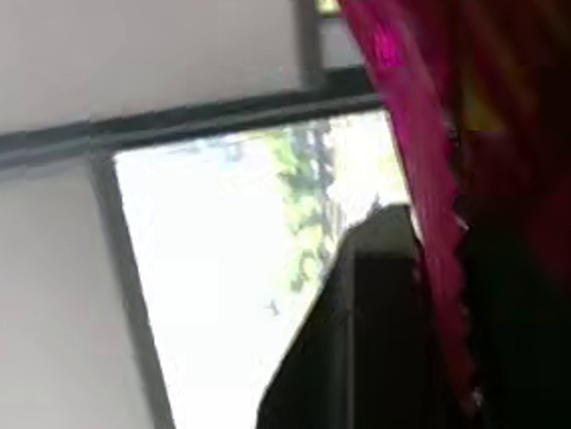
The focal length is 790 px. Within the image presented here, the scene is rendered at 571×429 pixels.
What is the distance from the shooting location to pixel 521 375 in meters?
0.063

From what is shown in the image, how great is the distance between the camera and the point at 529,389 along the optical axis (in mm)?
62

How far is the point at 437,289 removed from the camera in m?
0.073

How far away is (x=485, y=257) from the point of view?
0.241 feet

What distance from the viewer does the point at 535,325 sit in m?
0.067

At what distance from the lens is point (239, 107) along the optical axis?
937 millimetres

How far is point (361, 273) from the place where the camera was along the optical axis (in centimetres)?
7.4

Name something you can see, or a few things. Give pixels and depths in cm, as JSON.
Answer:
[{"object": "magenta-pink crisp bag", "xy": [507, 83], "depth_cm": 9.8}]
